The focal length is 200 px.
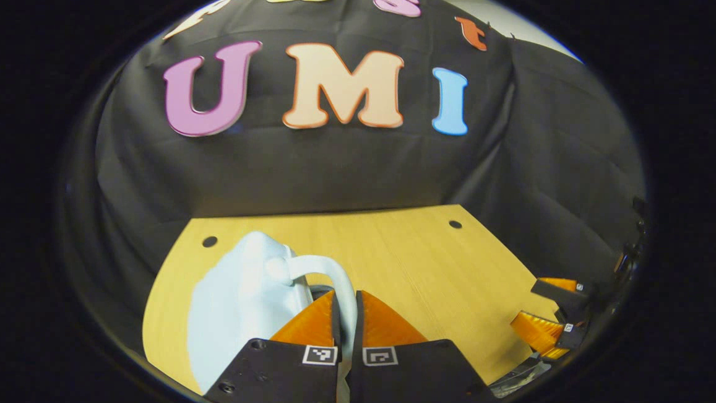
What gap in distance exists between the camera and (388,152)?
608mm

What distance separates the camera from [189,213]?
54.1cm

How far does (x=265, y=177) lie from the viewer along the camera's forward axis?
1.809ft

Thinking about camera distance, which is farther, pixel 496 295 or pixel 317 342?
pixel 496 295

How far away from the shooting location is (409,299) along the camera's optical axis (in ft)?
1.27

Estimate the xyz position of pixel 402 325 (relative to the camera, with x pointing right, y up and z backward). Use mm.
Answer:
(25, -75, -85)

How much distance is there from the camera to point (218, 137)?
428 millimetres

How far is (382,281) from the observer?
0.43 m

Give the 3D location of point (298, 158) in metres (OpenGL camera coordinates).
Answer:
(-0.171, 0.142, -0.545)

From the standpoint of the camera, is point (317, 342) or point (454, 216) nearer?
point (317, 342)

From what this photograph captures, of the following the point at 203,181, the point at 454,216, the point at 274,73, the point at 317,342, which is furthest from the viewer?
the point at 454,216

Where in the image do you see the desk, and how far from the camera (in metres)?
[402,257], 0.514 metres

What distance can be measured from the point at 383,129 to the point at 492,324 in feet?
2.22

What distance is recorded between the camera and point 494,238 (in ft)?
2.06

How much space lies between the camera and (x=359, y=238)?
0.58 m

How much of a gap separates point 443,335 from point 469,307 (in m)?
0.11

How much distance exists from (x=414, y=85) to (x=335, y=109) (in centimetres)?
27.8

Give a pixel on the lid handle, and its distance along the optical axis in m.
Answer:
[335, 276], 0.132 m

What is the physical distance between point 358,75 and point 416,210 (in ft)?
1.93
